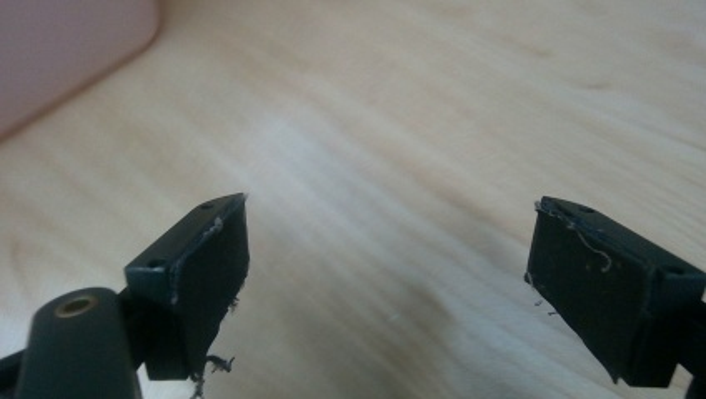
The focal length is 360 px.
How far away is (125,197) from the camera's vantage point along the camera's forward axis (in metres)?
0.128

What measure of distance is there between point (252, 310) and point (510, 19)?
0.645ft

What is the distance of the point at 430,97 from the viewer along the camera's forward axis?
16.6 cm

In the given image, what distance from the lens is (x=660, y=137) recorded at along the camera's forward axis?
0.172 meters

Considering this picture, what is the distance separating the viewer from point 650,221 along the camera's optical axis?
0.151m

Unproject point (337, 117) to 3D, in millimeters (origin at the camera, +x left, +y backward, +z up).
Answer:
(6, -154, 35)

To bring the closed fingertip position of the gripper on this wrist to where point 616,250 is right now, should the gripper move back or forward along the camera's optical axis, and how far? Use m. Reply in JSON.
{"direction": "back", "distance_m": 0.043}

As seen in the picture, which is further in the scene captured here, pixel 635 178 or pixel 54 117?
pixel 635 178

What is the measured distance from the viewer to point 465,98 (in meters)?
0.168

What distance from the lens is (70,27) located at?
0.136m

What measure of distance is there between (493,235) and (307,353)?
8.1cm

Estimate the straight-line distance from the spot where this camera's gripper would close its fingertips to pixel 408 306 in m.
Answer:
0.034

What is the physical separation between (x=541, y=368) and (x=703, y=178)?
4.93 inches

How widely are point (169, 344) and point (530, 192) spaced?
0.459 ft

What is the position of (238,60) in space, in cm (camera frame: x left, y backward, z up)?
(5.1, -16.2, 6.2)

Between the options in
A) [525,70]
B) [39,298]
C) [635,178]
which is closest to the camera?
[39,298]

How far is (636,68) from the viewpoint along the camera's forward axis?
19.1 cm

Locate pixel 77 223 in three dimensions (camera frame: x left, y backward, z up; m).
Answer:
(0.094, -0.122, -0.008)

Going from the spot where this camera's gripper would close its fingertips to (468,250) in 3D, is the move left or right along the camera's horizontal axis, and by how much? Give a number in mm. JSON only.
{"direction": "right", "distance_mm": 35}

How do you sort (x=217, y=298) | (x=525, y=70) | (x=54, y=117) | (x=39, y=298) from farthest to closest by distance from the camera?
(x=525, y=70)
(x=54, y=117)
(x=39, y=298)
(x=217, y=298)

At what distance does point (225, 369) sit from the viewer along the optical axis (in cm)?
10.9

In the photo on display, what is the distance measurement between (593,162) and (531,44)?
7.3 centimetres

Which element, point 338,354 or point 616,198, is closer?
point 338,354

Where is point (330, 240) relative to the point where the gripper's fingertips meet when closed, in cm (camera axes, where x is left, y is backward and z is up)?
(1.7, -1.8, -0.8)

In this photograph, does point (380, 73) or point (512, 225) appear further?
point (380, 73)

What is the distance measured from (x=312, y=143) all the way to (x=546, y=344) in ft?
0.371

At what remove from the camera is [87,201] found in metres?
0.126
